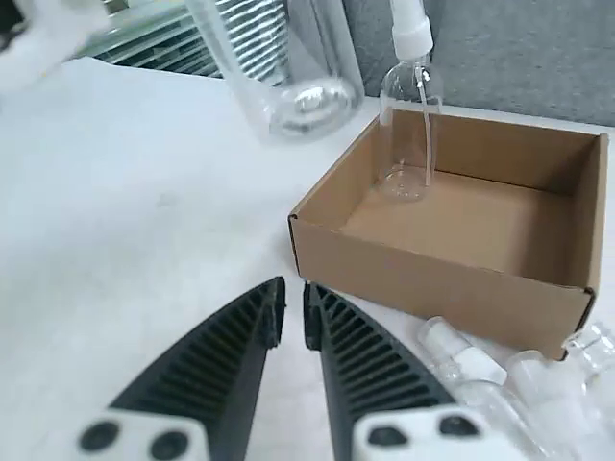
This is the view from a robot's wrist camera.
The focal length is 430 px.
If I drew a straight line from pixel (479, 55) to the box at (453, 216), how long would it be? It comes to 0.181 m.
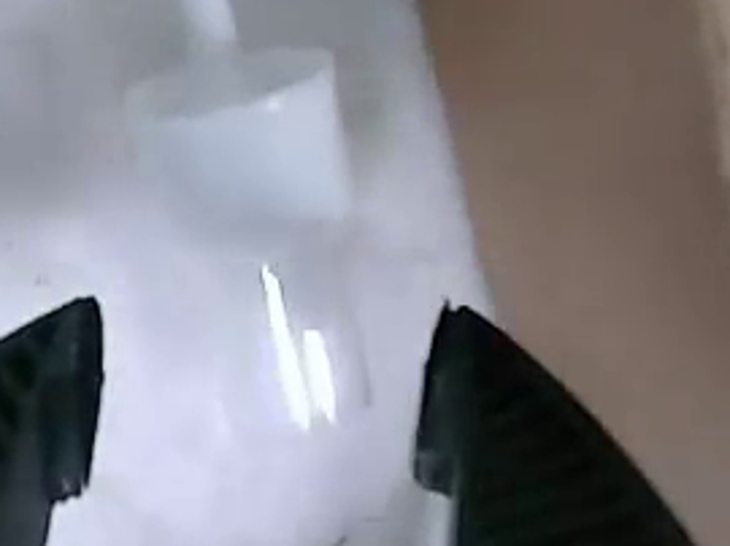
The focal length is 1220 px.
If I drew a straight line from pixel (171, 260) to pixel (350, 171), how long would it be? It comes to 0.028 m.
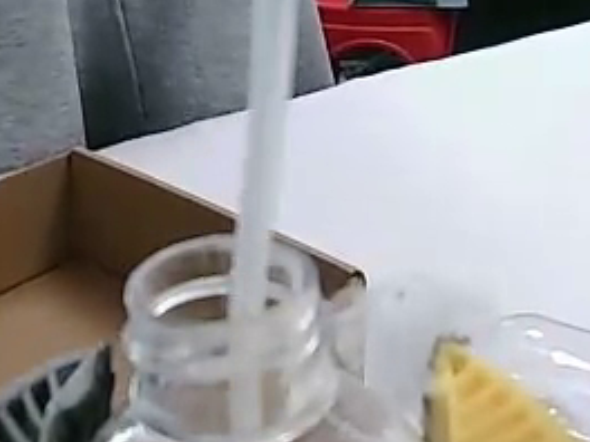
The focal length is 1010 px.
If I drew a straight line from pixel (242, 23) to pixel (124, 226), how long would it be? It comes to 0.190 m.
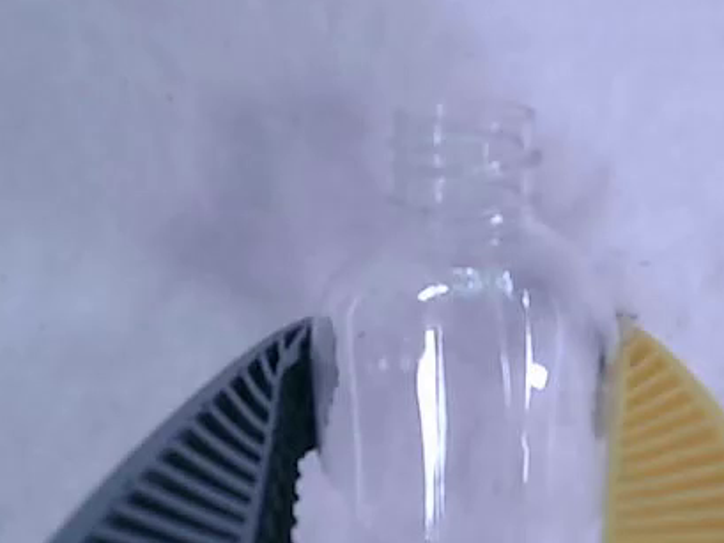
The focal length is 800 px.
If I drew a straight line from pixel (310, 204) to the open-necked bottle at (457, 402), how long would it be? It comes to 0.041 m.
